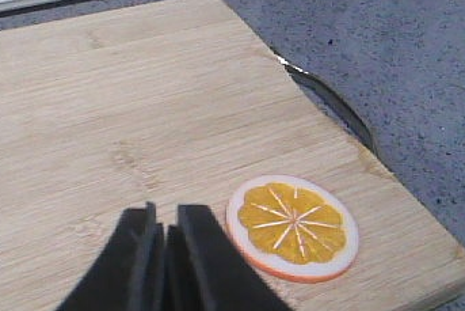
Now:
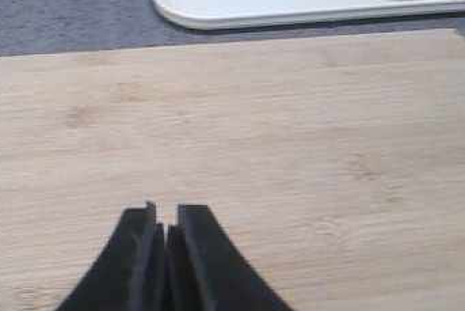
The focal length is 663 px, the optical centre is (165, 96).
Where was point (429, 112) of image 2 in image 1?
[187, 86]
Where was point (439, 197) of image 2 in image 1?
[196, 175]
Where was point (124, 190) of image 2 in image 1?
out of view
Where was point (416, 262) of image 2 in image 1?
hidden
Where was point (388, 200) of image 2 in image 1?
[148, 186]
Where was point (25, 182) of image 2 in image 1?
out of view
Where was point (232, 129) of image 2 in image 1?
out of view
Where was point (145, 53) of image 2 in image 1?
out of view
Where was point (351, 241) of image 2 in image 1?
hidden
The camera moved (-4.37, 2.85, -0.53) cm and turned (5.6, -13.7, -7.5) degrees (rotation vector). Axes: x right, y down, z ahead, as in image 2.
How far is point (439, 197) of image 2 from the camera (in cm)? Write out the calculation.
In image 1: (196, 175)
Lens distortion: small
Corrected for the turn = (196, 175) rotated by (-5.6, 13.7, 7.5) degrees = (346, 261)
Disparity in x = 346 − 439 = -93 px
Pixels from centre = 346 − 165 = 181 px
Depth = (focal length × move right − pixels from centre × move ahead) ÷ disparity = (663 × (-4.37) − 181 × (-0.53)) ÷ (-93) = (-2897.31 − (-95.93)) ÷ (-93) = -2801.38 ÷ (-93) = 30.1 cm
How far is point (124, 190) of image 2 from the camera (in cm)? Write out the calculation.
In image 1: out of view, so can't triangulate
Depth by eye ≈ 30.4 cm
